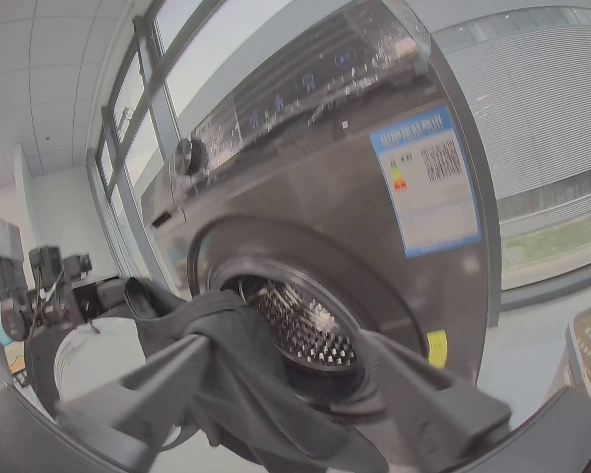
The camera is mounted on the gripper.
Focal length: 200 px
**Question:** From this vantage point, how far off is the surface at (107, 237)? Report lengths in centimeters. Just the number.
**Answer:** 265.0

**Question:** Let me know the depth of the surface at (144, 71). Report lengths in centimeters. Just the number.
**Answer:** 108.8

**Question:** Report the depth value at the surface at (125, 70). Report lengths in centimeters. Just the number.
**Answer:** 141.1

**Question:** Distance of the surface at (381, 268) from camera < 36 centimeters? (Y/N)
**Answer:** Y

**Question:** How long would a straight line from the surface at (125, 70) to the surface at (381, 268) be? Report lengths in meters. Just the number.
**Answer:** 3.032

